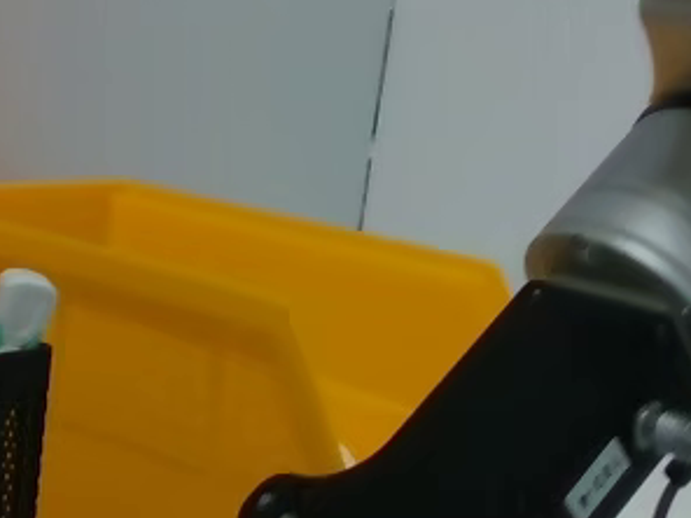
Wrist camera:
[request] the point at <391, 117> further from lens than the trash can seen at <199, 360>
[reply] Yep.
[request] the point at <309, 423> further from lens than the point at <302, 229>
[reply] Nope.
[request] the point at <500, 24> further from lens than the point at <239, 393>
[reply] Yep.
